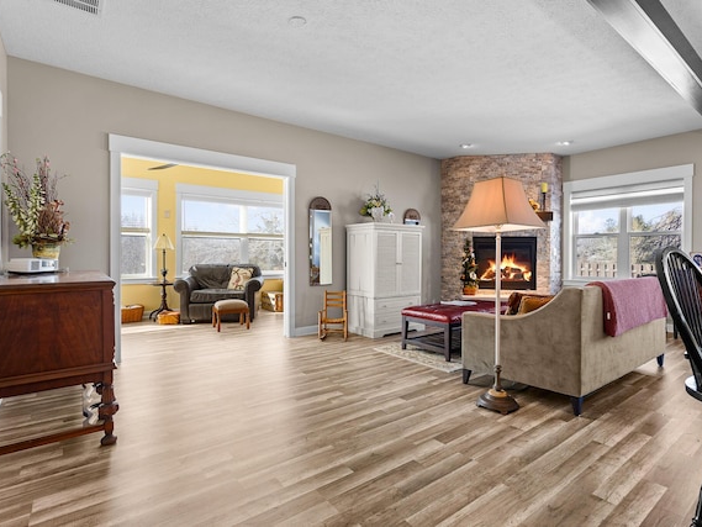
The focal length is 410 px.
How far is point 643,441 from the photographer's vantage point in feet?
7.63

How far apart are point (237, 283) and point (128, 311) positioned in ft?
5.55

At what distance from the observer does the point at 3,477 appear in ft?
6.52

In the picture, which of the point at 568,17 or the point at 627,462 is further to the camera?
the point at 568,17

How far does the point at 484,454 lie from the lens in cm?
218

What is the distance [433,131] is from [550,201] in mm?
2366

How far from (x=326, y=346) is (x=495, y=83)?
3.31 metres

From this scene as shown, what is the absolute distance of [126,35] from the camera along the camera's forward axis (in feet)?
10.5

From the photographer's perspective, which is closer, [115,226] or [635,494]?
[635,494]

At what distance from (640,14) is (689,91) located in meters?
1.65

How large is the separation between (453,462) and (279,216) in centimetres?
727

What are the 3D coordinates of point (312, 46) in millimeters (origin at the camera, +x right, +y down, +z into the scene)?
(-306, -1743, 3299)

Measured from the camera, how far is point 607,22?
9.38 ft

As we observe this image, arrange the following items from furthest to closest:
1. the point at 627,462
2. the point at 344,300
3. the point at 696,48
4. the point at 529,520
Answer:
the point at 344,300 > the point at 696,48 > the point at 627,462 > the point at 529,520

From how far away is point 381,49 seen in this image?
3.35 meters

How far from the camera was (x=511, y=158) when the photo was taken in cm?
662

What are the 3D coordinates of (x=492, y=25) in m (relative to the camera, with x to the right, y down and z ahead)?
(1.03, -1.73, 2.98)

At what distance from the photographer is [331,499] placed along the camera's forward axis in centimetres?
179

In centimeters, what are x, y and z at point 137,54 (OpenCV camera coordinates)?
(-180, -176, 350)

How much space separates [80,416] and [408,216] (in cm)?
503

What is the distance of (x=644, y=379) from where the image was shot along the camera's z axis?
3468mm

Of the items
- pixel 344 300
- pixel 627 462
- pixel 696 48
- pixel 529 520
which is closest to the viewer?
pixel 529 520

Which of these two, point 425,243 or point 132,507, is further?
point 425,243
